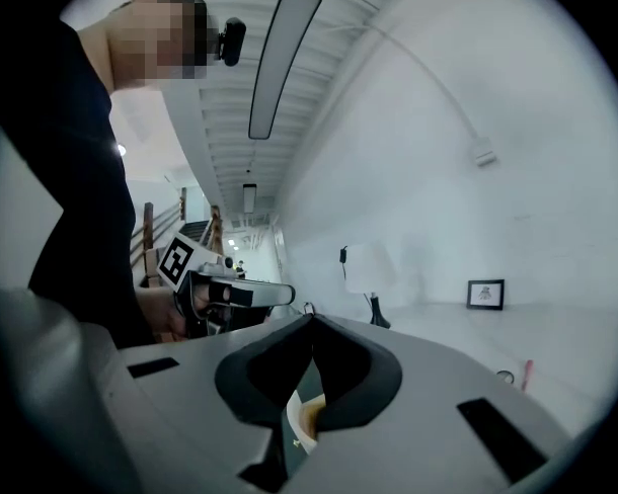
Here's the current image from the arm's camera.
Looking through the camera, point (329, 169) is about 128.2 centimeters away.
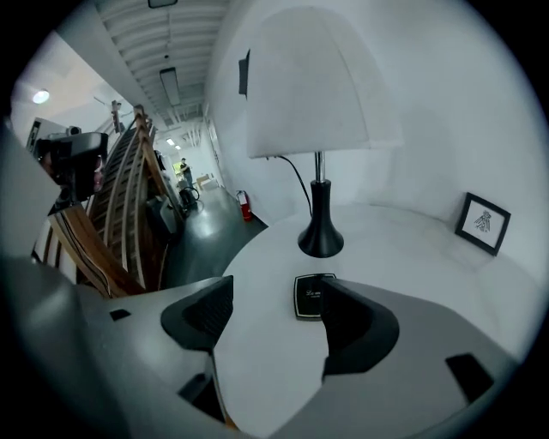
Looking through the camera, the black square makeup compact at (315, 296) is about 17.5 centimeters away.
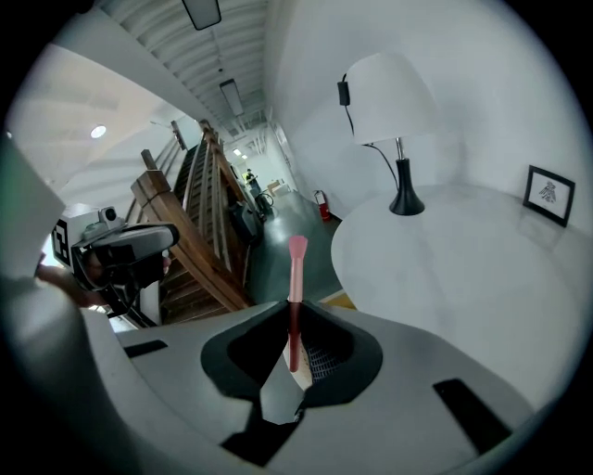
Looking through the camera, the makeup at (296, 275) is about 10.6 centimeters away.
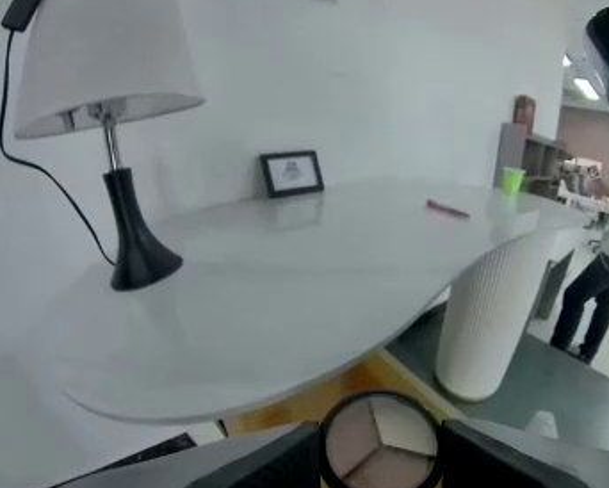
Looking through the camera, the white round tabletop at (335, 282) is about 27.8 centimeters away.
